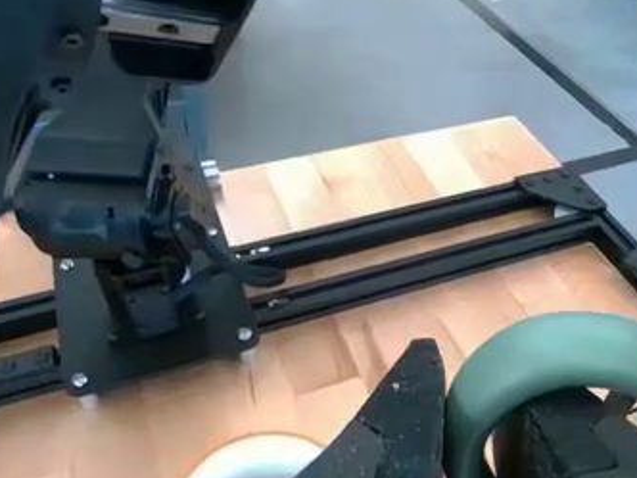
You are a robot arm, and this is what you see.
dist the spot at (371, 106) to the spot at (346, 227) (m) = 1.65
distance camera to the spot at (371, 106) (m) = 2.09
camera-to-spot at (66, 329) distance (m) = 0.43
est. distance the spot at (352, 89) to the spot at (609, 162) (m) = 0.89
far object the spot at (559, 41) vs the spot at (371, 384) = spot at (559, 41)
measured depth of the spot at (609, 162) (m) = 1.86
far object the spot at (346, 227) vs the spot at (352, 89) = spot at (352, 89)
